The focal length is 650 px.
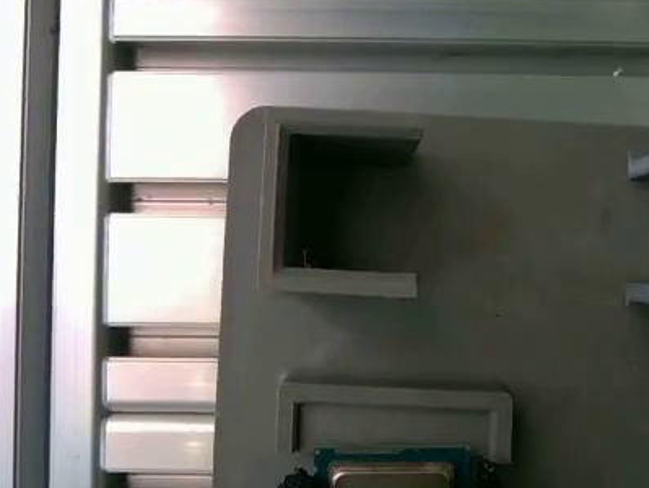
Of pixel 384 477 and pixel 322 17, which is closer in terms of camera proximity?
pixel 384 477

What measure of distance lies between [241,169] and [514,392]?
0.094 meters

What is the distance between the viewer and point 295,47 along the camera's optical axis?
0.182m

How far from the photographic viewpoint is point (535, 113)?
177mm

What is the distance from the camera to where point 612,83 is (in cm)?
17.6

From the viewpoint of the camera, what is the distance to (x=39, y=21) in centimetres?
18.4

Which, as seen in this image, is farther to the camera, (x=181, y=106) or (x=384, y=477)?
(x=181, y=106)

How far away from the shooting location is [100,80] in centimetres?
18.3

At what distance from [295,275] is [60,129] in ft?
0.304

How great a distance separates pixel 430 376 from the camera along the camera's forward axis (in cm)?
17.0

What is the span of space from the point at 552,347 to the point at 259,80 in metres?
0.108

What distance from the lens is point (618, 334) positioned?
0.168m

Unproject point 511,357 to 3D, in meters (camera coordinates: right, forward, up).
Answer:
(0.050, 0.169, -0.030)

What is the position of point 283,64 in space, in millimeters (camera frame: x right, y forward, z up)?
(-11, 182, 51)

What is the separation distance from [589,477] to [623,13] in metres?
0.129

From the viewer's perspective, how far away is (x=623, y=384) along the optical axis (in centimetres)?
16.8

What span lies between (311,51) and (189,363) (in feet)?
0.307

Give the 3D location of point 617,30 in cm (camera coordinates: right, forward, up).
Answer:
(8.3, 17.7, 6.1)

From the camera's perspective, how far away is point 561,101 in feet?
0.579

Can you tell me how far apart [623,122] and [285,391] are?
0.118m
